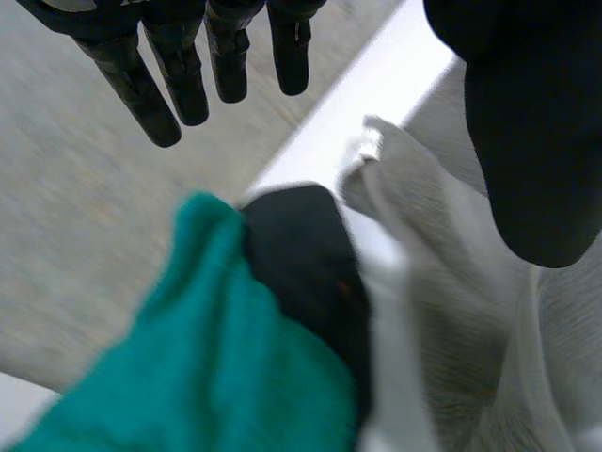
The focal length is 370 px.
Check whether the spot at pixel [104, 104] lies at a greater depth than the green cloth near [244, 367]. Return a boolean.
true
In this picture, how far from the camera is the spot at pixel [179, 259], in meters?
0.258 meters
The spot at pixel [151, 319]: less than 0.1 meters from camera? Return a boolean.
false
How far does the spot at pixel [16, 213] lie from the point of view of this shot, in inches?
19.2 inches
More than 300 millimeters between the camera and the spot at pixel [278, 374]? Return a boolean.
false
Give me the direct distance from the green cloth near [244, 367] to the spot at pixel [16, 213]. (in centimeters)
46.0 centimeters
